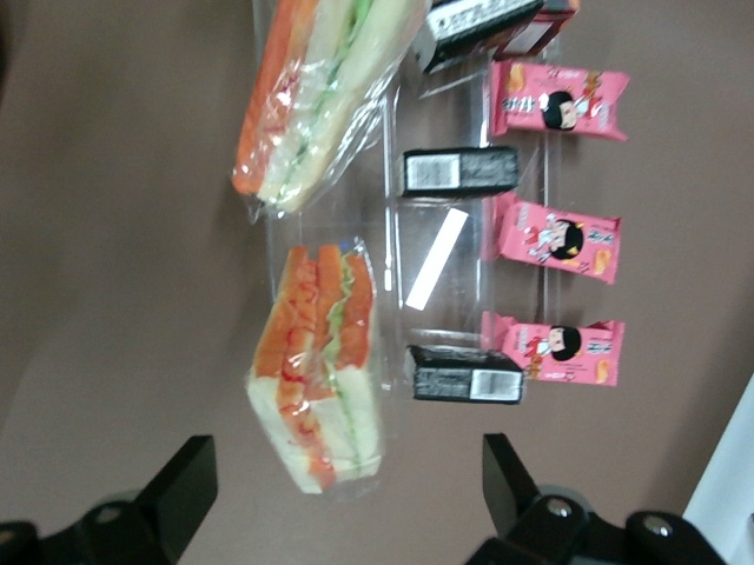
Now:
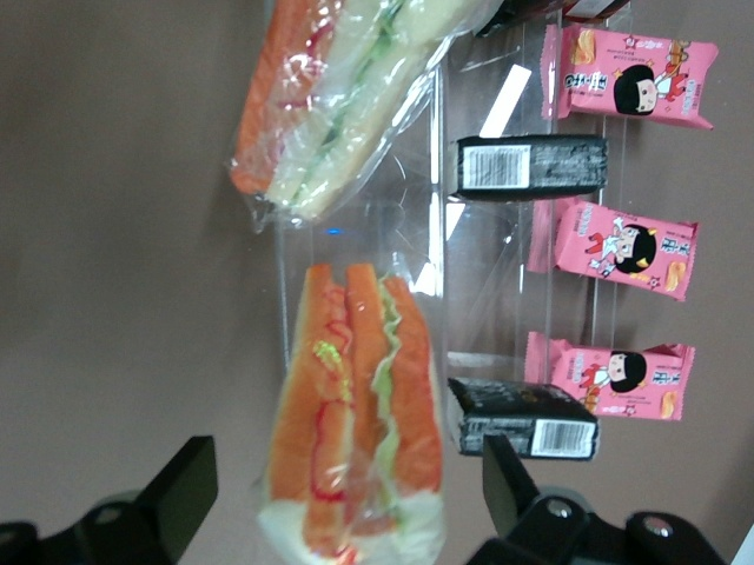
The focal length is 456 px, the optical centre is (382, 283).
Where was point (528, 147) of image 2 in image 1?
[457, 156]
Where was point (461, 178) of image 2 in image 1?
[406, 181]
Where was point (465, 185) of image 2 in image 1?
[410, 186]
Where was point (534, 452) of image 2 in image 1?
[472, 396]
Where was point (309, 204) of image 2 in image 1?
[289, 200]
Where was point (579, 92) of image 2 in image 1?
[513, 113]
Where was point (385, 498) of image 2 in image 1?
[328, 375]
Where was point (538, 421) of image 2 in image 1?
[475, 371]
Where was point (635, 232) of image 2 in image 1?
[566, 225]
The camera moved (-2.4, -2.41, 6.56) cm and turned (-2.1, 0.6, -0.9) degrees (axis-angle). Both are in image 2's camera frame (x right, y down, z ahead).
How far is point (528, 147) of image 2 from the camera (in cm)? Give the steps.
Same point in image 1: (457, 156)
Lens distortion: small
Corrected for the turn = (457, 156) rotated by (2.1, -0.6, 0.9) degrees = (455, 139)
Parallax in x = 455 - 528 = -73 px
Pixels from centre = 455 - 382 = 73 px
Depth = (focal length × move right - pixels from centre × move ahead) / parallax = (456 × (-2.4) - 73 × 6.56) / (-73) = (-1094.4 - 478.88) / (-73) = -1573.28 / (-73) = 21.6 cm
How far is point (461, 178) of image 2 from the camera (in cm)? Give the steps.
Same point in image 1: (406, 181)
Lens distortion: small
Corrected for the turn = (406, 181) rotated by (2.1, -0.6, 0.9) degrees = (403, 164)
Parallax in x = 403 - 461 = -58 px
Pixels from centre = 403 - 382 = 21 px
Depth = (focal length × move right - pixels from centre × move ahead) / parallax = (456 × (-2.4) - 21 × 6.56) / (-58) = (-1094.4 - 137.76) / (-58) = -1232.16 / (-58) = 21.2 cm
